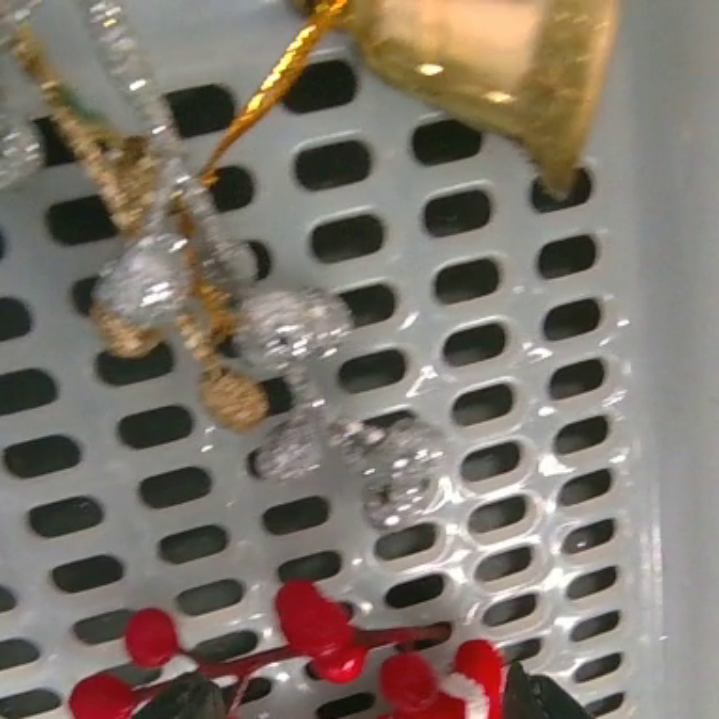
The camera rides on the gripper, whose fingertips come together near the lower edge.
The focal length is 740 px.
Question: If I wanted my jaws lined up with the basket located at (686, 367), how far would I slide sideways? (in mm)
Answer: 48 mm right

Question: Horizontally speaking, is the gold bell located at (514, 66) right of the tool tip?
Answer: yes

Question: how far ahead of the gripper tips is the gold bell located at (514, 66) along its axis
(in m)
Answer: around 0.011 m

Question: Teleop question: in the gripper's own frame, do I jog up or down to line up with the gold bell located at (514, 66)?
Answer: up

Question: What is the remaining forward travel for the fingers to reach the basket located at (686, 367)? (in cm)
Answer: around 3.7 cm

